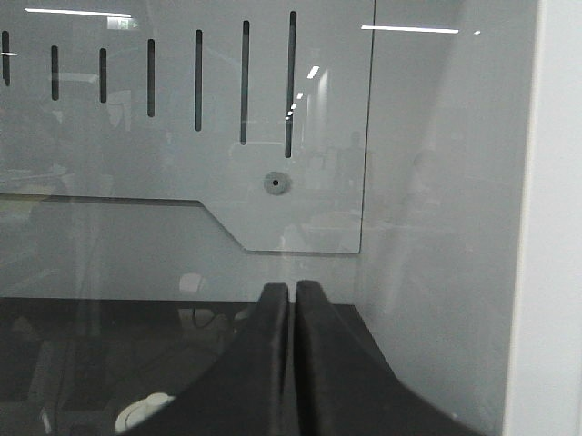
Depth reading at point (173, 178)?
(1) 437 mm (2) 958 mm
2
Which sits further from the lens, point (133, 279) or point (422, 222)?
(1) point (422, 222) (2) point (133, 279)
2
Looking at this photo, what's the depth of point (105, 371)?
(1) 688 mm (2) 978 mm
1
Report the depth value at point (248, 146).
(1) 1757 mm (2) 957 mm
2
What's the depth of point (272, 13) in this frame?
(1) 539 mm (2) 1565 mm (3) 918 mm (4) 2666 mm
3
How distant is point (105, 371) from point (18, 198)?
(1) 482 mm (2) 1979 mm (3) 976 mm
1
Depth to point (18, 198), please.
(1) 956 mm (2) 1759 mm (3) 282 mm (4) 519 mm
1
Measure the straight-line distance from point (248, 146) to point (173, 178).
(1) 329 mm (2) 175 mm (3) 620 mm (4) 93 mm
2
